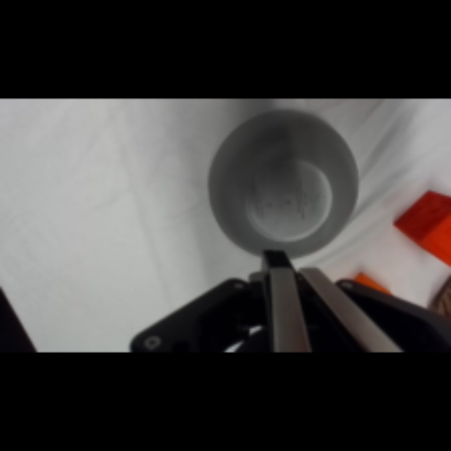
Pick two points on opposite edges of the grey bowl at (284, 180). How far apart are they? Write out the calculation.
True size ≈ 15.7 cm
Opposite edges: (210, 184), (357, 184)
Size in the image = 357 - 210 = 147 px
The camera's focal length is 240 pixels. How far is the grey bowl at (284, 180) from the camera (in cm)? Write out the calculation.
Depth = focal length * true size / size in the image = 240 * 15.7 / 147 = 25.6 cm
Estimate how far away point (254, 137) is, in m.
0.244
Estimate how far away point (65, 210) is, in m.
0.326
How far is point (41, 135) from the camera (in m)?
0.296
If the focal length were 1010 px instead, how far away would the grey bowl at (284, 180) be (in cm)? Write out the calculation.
Depth = focal length * true size / size in the image = 1010 * 15.7 / 147 = 107.9 cm
